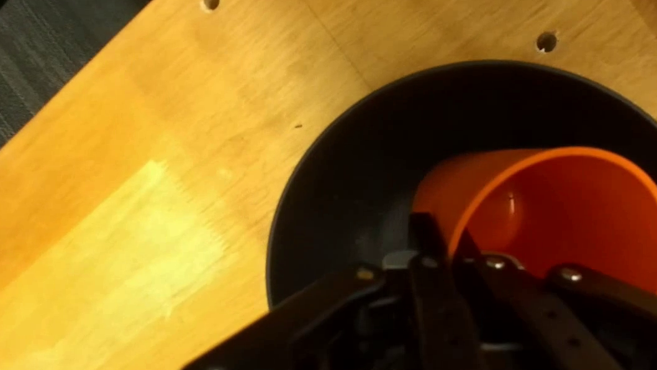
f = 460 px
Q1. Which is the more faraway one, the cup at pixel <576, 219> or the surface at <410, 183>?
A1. the surface at <410, 183>

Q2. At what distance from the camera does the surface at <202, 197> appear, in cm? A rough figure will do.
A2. approx. 27 centimeters

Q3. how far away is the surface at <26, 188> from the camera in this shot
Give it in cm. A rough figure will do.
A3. approx. 30 centimeters

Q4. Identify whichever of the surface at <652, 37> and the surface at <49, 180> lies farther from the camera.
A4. the surface at <49, 180>

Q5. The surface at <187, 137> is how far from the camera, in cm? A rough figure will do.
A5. approx. 27 centimeters

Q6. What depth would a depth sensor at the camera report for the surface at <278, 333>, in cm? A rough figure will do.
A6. approx. 10 centimeters

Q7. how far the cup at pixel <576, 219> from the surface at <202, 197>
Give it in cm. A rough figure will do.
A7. approx. 20 centimeters

